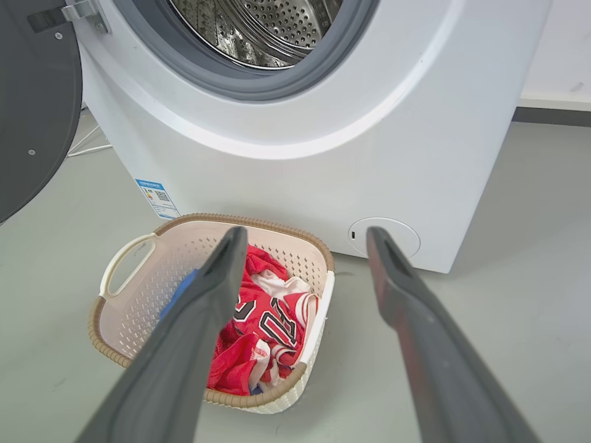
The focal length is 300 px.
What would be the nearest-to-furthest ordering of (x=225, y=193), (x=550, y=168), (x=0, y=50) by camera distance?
(x=0, y=50) → (x=225, y=193) → (x=550, y=168)

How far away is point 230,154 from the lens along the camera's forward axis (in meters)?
0.468

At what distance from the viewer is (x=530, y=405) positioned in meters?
0.389

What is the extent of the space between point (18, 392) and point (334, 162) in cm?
63.9

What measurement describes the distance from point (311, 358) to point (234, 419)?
192 mm

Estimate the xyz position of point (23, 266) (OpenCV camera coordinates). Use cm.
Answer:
(-64.0, 10.6, 70.6)

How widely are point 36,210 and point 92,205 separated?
0.181 meters

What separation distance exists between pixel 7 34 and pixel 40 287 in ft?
1.732

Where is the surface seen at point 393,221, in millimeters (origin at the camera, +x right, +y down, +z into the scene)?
(147, 0, 456)

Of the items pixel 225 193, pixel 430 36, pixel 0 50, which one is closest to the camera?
pixel 430 36

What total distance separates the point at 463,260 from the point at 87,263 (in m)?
0.789

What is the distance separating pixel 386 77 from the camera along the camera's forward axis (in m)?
0.327

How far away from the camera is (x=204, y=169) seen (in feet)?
1.690

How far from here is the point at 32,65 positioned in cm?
36.0

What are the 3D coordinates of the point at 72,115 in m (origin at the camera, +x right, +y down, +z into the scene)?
(-0.310, -0.147, 0.418)

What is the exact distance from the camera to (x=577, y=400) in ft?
1.258

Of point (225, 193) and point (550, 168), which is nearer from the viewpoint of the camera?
point (225, 193)

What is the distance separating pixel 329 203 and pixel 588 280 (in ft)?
1.536

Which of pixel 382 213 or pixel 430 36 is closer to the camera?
pixel 430 36

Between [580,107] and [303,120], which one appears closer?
[303,120]

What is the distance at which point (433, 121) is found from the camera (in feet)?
1.074

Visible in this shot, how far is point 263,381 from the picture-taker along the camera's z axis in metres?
0.388

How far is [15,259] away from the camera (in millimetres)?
729
